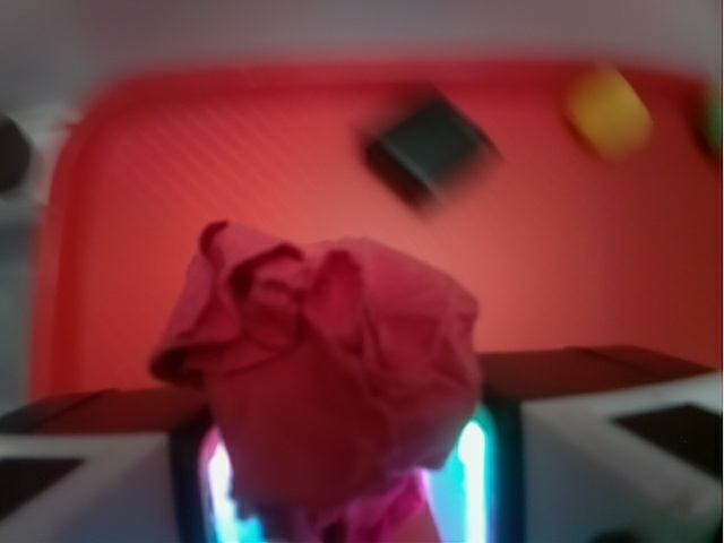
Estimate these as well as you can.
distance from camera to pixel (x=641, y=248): 18.6 cm
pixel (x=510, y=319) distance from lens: 18.5 cm
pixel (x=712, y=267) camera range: 18.5 cm
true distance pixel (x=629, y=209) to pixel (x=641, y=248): 2.1 cm
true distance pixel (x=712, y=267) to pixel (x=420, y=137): 17.8 cm
